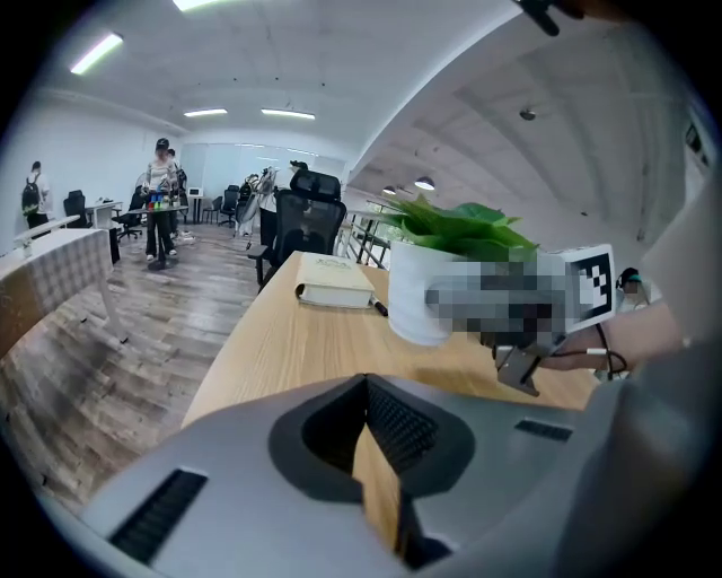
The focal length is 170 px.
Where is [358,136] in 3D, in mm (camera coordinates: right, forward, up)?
(-69, 3781, 4344)

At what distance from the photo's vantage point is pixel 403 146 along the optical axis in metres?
3.953

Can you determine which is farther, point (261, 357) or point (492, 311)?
point (261, 357)

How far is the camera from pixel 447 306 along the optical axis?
12.9 centimetres

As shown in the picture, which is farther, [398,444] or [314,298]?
[314,298]

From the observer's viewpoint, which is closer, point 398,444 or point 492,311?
point 398,444

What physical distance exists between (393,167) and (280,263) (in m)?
6.313

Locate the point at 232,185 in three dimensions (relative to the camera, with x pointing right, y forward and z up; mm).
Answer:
(-3425, 3483, 2824)

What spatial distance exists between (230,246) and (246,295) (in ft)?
5.847

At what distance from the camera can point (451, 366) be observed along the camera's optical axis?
0.259 m

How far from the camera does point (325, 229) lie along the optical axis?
120.3 centimetres

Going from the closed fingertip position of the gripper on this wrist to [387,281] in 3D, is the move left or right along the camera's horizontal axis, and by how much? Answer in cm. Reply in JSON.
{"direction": "right", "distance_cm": 8.4}

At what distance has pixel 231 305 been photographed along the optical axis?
132.1 cm

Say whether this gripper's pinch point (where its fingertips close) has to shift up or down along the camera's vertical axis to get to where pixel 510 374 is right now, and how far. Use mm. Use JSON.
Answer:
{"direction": "down", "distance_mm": 32}

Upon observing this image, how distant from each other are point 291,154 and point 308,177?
4.255 metres

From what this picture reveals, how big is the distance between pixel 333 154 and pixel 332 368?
5.451 m

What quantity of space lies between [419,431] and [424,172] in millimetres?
6877

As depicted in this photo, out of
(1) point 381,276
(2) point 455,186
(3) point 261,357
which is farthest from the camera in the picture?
(2) point 455,186

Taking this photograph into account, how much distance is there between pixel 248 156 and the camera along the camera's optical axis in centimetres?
337.5

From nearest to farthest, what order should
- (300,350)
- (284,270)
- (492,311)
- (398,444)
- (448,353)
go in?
(398,444), (492,311), (300,350), (448,353), (284,270)

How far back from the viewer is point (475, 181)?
4.351 metres

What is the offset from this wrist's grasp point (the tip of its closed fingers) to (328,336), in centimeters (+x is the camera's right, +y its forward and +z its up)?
(-5.7, 14.6, -1.9)

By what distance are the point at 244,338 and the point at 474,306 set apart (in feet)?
0.877

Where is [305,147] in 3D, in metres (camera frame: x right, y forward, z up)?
(-1.508, 3.682, 3.908)

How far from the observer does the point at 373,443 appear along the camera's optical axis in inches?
5.14

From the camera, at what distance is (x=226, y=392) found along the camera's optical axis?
0.130 m

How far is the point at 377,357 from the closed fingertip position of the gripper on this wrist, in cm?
14.3
